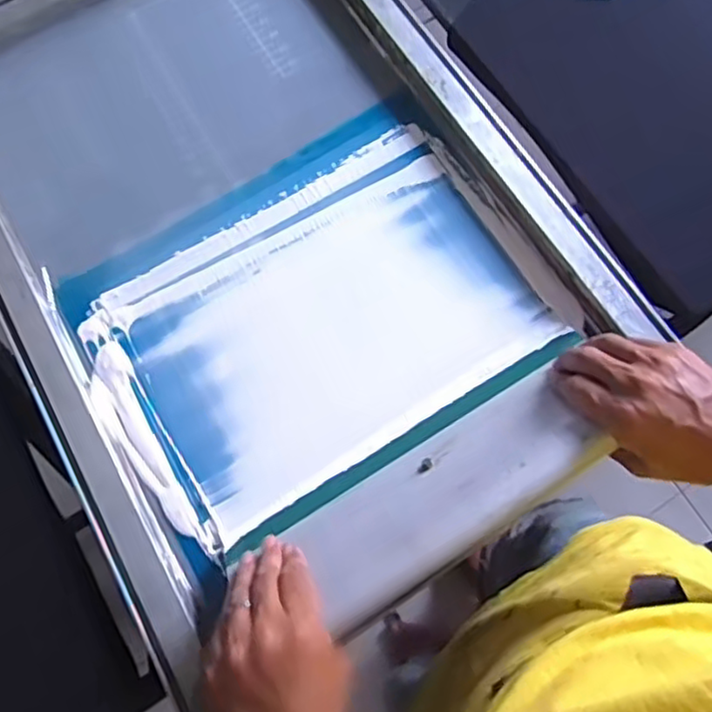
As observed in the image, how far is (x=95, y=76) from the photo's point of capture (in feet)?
2.00

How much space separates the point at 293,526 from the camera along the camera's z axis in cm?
51.1

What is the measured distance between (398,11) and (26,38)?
1.218 ft

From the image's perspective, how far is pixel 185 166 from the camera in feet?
1.98

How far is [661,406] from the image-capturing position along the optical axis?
1.398ft

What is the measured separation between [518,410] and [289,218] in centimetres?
26.5

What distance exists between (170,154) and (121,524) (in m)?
0.33

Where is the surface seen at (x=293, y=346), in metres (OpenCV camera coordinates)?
(-0.055, -0.013, 0.581)

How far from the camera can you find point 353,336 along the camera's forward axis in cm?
58.3

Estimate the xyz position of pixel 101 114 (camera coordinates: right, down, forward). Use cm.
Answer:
(-24.8, -23.7, 60.8)

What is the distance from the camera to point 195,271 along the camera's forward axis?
23.02 inches

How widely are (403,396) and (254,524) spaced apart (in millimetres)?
156

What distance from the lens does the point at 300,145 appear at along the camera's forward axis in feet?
2.02

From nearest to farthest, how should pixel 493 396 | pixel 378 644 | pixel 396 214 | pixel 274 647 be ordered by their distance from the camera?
pixel 274 647 → pixel 493 396 → pixel 396 214 → pixel 378 644

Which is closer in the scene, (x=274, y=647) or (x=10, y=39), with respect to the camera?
(x=274, y=647)

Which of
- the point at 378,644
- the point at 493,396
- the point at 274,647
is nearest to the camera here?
the point at 274,647

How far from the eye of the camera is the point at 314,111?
0.62 m

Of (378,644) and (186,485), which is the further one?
(378,644)

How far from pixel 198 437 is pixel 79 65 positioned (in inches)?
15.04

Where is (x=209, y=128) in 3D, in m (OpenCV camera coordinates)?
(-0.144, -0.225, 0.613)

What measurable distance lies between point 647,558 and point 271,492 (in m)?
0.29

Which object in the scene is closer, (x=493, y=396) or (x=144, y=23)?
(x=493, y=396)

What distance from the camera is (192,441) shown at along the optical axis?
22.05 inches
